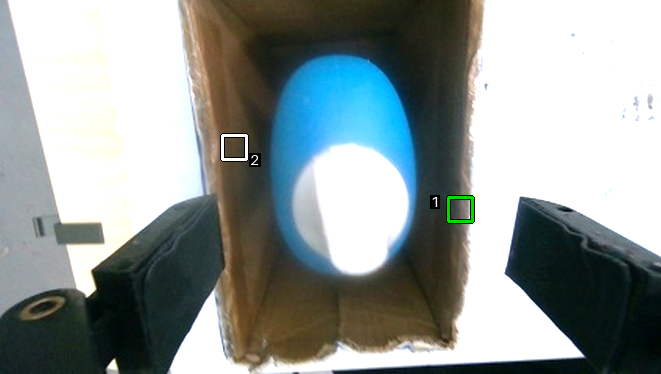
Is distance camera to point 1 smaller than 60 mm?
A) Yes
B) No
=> B) No
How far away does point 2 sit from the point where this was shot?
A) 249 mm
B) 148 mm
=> B) 148 mm
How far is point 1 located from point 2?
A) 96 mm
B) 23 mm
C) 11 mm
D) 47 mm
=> A) 96 mm
